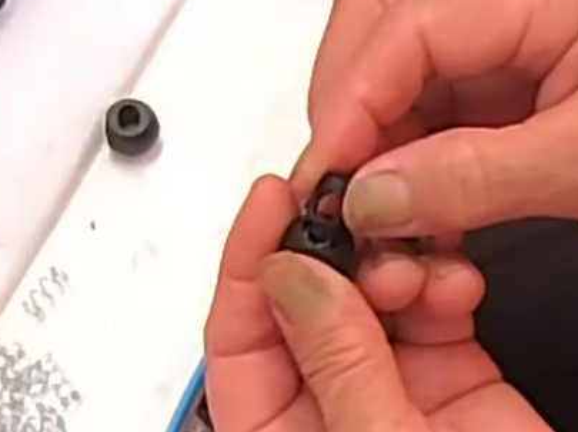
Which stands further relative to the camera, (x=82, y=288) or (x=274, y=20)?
(x=274, y=20)

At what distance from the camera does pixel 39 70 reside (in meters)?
0.368

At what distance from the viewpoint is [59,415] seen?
0.323m

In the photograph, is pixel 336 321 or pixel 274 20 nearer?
pixel 336 321

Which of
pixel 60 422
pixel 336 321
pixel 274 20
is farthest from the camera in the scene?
pixel 274 20

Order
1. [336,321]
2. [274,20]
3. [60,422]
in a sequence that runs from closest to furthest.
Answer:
[336,321]
[60,422]
[274,20]

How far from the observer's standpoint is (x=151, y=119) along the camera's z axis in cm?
36.0

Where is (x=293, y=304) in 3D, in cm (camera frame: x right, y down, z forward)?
(0.1, 2.1, 26.9)

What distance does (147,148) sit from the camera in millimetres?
364

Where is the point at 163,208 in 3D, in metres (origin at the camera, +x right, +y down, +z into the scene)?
(-0.040, -0.002, 0.356)

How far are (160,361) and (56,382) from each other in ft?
0.103

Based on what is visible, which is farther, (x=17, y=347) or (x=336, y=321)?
(x=17, y=347)

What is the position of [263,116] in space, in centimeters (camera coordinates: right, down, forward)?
(-0.9, -3.3, 37.3)

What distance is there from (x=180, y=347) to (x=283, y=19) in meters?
0.125

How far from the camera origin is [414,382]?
0.959 feet

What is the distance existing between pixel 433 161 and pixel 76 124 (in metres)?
0.145

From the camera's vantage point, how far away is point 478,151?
258 mm

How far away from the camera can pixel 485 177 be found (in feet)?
0.837

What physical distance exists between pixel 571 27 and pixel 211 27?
0.157 m

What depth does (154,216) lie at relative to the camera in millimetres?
355

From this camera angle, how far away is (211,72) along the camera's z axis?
378 mm

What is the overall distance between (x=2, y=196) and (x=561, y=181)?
18.0 cm

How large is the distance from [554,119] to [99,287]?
0.502 feet
